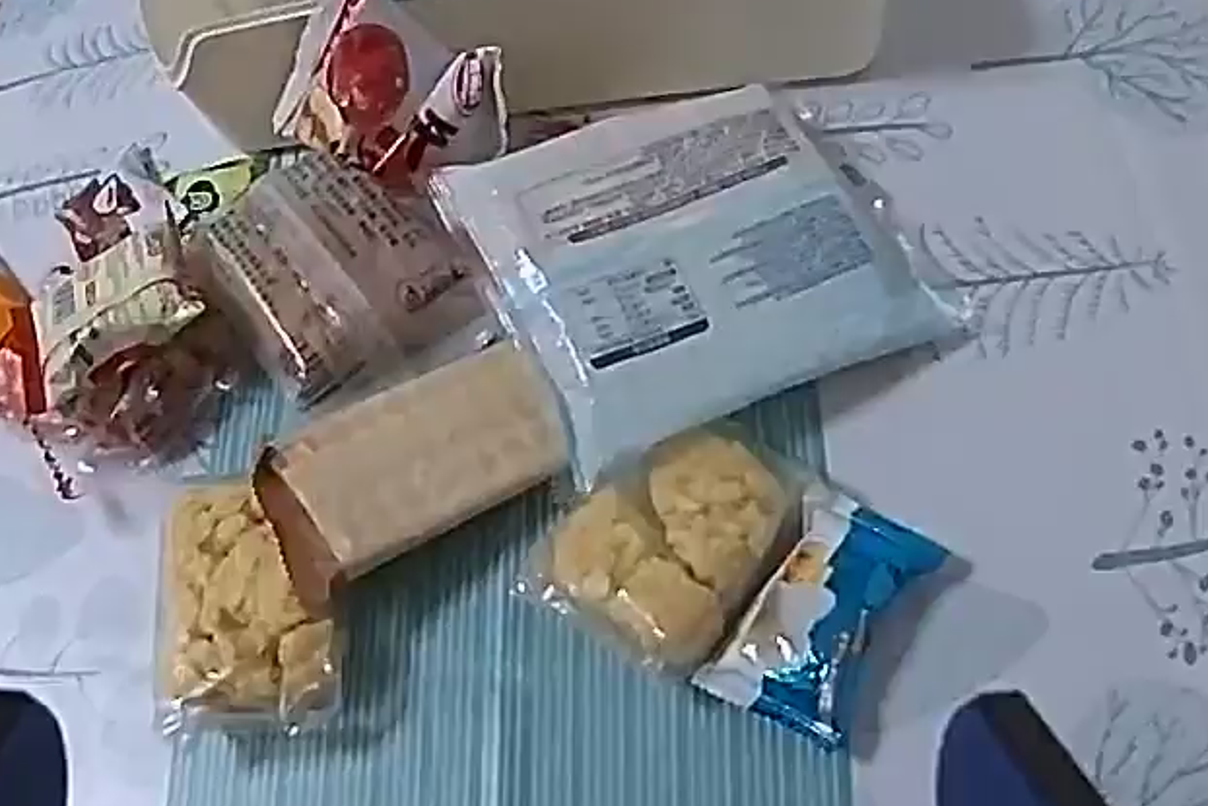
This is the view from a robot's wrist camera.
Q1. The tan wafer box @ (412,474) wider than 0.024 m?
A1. Yes.

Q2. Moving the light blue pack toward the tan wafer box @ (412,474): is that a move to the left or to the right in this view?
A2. Left.

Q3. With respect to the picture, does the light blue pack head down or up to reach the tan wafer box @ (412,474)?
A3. Down.

